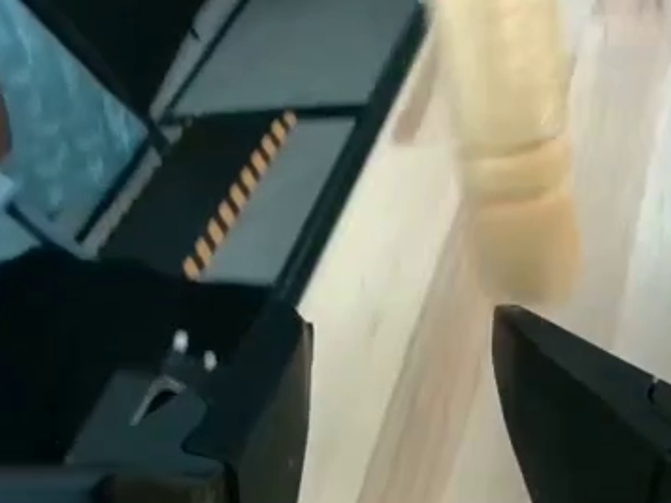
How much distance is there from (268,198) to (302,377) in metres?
1.648

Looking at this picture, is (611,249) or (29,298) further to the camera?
(29,298)

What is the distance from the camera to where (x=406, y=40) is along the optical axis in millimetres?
384

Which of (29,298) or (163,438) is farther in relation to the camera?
(29,298)

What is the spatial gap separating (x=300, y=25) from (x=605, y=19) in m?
2.077

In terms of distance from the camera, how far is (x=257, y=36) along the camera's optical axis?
234.8 cm

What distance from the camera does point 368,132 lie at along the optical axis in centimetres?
34.7

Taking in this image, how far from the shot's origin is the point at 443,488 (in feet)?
0.708

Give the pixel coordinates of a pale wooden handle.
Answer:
[500, 87]

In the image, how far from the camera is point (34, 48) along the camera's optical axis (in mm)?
1811

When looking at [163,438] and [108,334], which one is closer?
[163,438]

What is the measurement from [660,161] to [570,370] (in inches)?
8.16

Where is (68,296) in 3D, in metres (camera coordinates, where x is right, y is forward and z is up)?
(-0.307, 0.721, -0.052)

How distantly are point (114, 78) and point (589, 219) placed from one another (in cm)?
231.9

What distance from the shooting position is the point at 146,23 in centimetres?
238.1

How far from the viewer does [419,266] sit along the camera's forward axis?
0.277 metres

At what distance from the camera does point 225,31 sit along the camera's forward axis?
2.509m

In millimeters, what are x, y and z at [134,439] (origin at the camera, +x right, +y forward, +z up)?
(-20, 63, -19)
